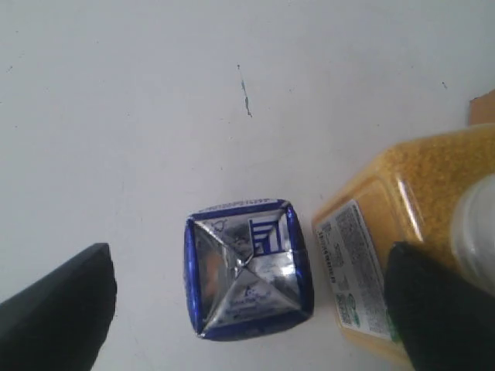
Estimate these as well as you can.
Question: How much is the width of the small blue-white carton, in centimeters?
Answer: The true width of the small blue-white carton is 4.9 centimeters.

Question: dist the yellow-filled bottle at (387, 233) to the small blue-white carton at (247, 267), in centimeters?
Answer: The vector from the yellow-filled bottle to the small blue-white carton has a length of 5.3 centimeters.

